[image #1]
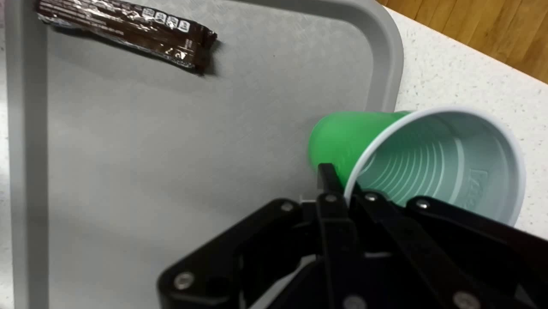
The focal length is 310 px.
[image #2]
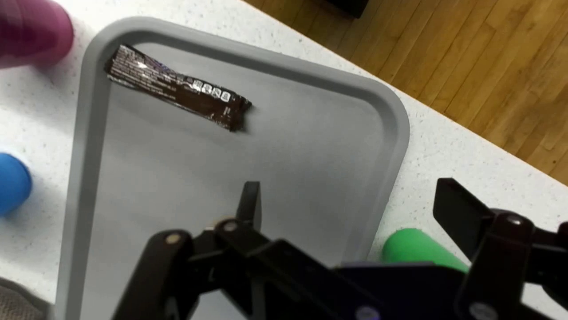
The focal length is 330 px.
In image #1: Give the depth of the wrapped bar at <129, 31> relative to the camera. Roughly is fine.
23 cm.
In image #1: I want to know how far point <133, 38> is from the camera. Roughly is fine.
24 cm.
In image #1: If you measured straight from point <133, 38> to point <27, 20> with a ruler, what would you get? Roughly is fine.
8 cm.
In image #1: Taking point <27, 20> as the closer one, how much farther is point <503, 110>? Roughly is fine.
6 cm.
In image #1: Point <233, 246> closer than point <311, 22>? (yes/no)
Yes.
